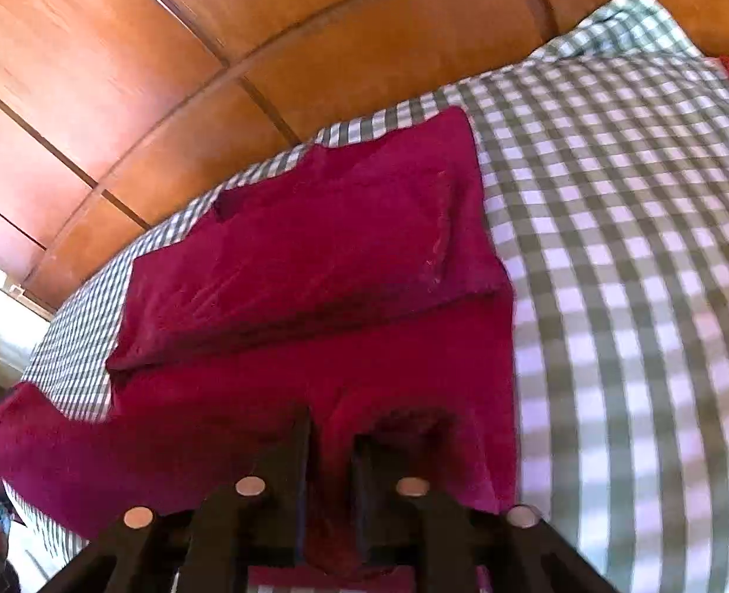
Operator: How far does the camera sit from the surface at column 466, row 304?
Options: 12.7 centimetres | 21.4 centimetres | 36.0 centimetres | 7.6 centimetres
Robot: 21.4 centimetres
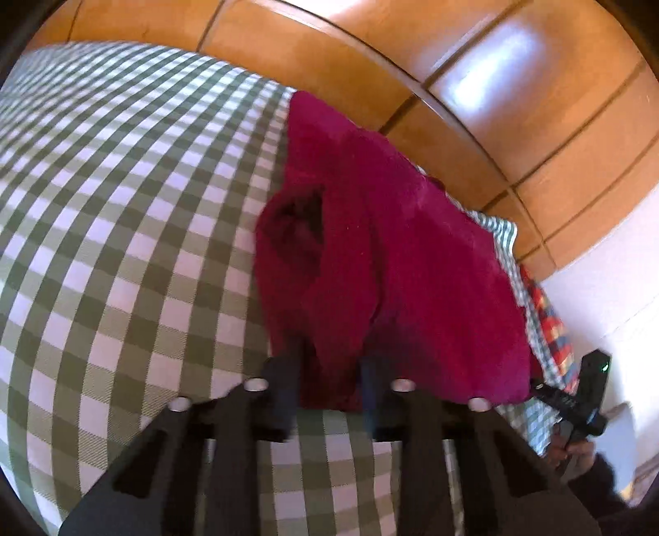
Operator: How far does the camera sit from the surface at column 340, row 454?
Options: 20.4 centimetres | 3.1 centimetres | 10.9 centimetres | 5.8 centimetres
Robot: 10.9 centimetres
